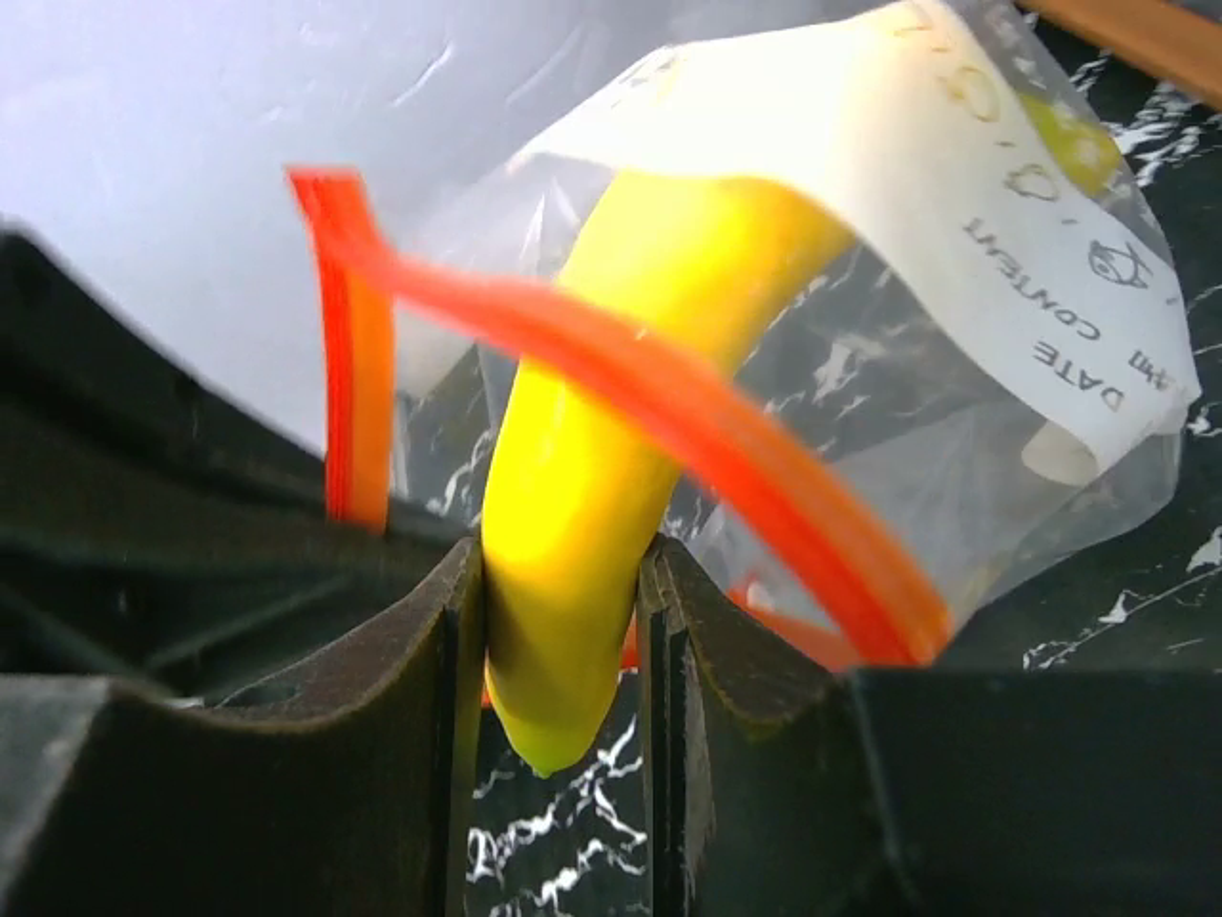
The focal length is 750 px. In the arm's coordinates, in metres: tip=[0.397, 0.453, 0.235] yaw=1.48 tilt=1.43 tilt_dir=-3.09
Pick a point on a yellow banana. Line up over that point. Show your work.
Yellow banana: at (697, 258)
Spot straight below the gripper: (969, 693)
Error right in the image ≈ 0.054 m, ignoring height (the point only appears left of the landing spot because of the viewpoint)
Error up in the image ≈ 0.023 m
Image right, in the arm's axes = (cos(yaw), sin(yaw)) = (cos(1.48), sin(1.48)) = (0.091, 0.996)
Image up, in the arm's axes = (-sin(yaw), cos(yaw)) = (-0.996, 0.091)
Move = error right × image right + error up × image up = 0.054 × (0.091, 0.996) + 0.023 × (-0.996, 0.091) = (-0.018, 0.056) m
Goal = tip + move = (0.397, 0.453) + (-0.018, 0.056) = (0.379, 0.509) m
Distance to move = √((-0.018)² + 0.056²) = 0.059 m
Lined up before moving (within 0.02 m)? 0.059 ≥ 0.02, so no
